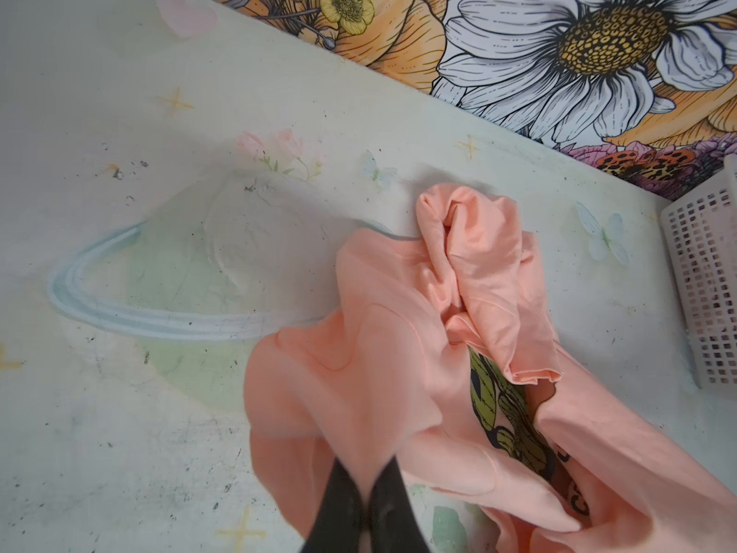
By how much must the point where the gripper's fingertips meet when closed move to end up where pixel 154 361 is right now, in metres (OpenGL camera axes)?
(-0.151, -0.009, -0.127)

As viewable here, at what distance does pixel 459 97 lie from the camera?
0.415 meters

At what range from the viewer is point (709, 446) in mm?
438

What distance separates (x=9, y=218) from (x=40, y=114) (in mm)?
80

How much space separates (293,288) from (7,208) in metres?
0.200

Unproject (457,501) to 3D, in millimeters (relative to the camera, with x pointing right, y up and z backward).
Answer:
(79, -187, -283)

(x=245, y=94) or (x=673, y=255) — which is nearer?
(x=245, y=94)

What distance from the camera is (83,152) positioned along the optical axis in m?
0.233

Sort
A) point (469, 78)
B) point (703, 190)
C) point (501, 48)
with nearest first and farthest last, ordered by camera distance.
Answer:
point (501, 48), point (469, 78), point (703, 190)

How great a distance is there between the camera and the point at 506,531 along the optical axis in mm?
276

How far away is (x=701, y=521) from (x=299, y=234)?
355mm

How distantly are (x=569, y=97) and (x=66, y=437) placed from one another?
23.12 inches

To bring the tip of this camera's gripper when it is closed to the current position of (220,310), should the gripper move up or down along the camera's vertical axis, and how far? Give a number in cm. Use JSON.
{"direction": "up", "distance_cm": 2.3}

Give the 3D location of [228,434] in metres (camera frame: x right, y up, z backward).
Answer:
(-0.102, -0.108, -0.229)

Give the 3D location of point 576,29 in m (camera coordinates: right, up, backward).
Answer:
(0.223, 0.247, -0.326)

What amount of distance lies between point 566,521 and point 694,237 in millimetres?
478

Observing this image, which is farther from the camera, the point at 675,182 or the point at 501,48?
the point at 675,182

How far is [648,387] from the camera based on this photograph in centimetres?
41.9

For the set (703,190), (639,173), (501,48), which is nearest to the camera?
(501,48)

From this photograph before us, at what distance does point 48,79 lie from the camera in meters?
0.236

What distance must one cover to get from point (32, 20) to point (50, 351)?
0.821ft

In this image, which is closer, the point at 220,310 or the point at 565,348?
the point at 220,310

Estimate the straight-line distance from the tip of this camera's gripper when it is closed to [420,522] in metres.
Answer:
0.230

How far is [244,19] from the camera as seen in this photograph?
1.032 ft

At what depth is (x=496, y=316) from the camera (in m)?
0.291

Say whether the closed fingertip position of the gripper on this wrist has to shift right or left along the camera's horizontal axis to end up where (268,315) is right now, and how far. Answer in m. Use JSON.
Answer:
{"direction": "left", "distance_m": 0.081}

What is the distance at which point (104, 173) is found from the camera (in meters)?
0.236
